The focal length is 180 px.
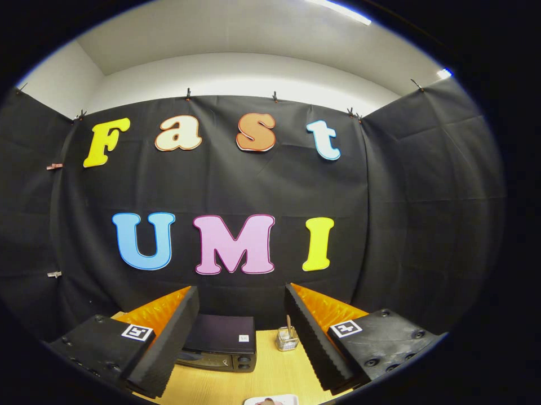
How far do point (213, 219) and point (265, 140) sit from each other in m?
0.498

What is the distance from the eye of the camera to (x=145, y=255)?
0.655 meters

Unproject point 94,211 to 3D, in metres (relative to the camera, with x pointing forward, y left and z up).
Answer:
(0.590, 0.877, -0.048)

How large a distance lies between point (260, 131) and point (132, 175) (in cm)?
67.6

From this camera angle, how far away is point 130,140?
0.670 meters

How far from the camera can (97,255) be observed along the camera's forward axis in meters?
0.569

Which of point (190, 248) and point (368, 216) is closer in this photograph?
point (190, 248)

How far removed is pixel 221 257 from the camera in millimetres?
736

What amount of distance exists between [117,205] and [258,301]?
87.7cm

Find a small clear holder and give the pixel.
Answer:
(287,338)

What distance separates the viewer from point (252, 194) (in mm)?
801

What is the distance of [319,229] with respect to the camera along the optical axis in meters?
0.863

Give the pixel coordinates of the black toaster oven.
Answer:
(221, 342)

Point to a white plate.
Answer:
(271, 401)

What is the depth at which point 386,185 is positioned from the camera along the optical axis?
95.2cm

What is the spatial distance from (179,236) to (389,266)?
117.1 cm

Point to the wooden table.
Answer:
(265, 372)

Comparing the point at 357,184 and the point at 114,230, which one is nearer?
the point at 114,230

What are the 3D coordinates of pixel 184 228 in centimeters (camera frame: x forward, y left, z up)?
(71.7, 36.9, -12.9)

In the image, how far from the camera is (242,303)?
28.98 inches
